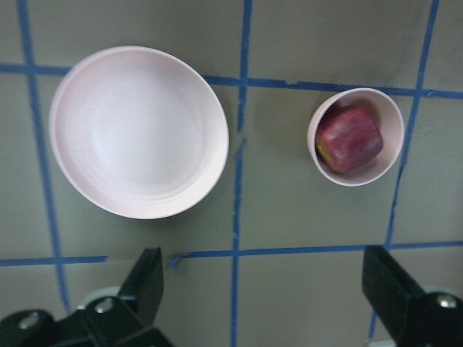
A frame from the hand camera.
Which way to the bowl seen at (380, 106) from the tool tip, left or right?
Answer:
Right.
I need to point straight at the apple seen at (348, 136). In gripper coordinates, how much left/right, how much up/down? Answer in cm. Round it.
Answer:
Right: 11cm, up: 3cm.
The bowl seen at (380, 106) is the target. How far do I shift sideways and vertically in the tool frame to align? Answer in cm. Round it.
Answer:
Right: 15cm, up: 6cm.
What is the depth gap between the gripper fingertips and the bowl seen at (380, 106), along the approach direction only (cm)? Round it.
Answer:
27cm.
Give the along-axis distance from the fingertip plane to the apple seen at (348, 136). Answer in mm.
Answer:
239mm.
